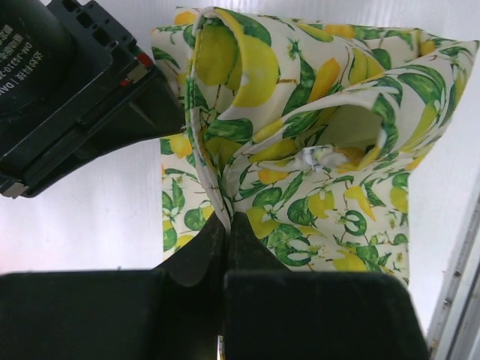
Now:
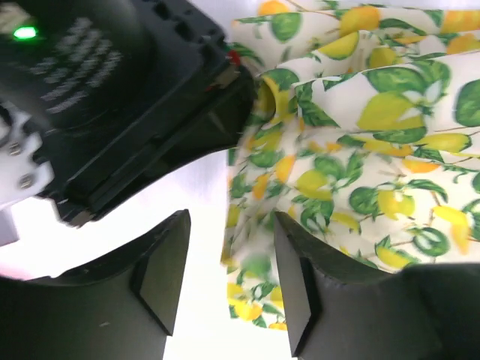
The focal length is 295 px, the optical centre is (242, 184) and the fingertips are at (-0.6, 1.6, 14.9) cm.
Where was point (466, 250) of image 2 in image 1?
[374, 216]
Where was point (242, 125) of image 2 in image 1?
[167, 117]
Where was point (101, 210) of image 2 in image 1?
[37, 186]
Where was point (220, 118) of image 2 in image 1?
[142, 109]
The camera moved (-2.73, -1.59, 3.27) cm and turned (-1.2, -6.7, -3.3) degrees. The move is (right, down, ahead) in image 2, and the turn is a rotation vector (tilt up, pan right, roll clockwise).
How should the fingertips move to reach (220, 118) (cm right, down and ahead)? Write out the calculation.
Same point in image 1: (142, 109)
Lens distortion: small
With the camera's turn undone = (142, 109) rotated by (1.2, 6.7, 3.3) degrees = (183, 100)
Disparity in x = 183 - 220 = -37 px
Pixels from centre = 183 - 242 = -59 px
Depth = (focal length * move right - pixels from centre * move ahead) / disparity = (295 * (-2.73) - (-59) * 3.27) / (-37) = (-805.35 - (-192.93)) / (-37) = -612.42 / (-37) = 16.6 cm
Right of the camera = (x - centre x) * depth / focal length = (220 - 242) * 16.6 / 295 = -1.2 cm
Down from the camera = (y - centre y) * depth / focal length = (118 - 184) * 16.6 / 295 = -3.7 cm
Offset = (right, down, depth) - fingertips = (-1.2, -3.7, 16.6) - (-0.6, 1.6, 14.9) = (-0.6, -5.3, 1.7) cm
Between the fingers? no
